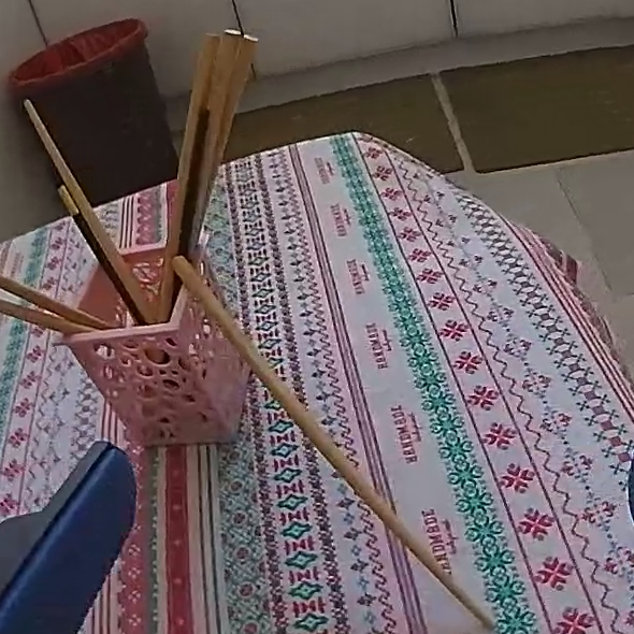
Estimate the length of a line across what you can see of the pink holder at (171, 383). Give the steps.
Actual size ≈ 12.4 cm
Edges: (99, 268), (213, 442)
Size in the image = √((213 − 99)² + (442 − 268)²) = 208 px
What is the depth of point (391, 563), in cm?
30.3
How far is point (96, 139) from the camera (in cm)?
101.2
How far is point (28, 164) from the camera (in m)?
1.055
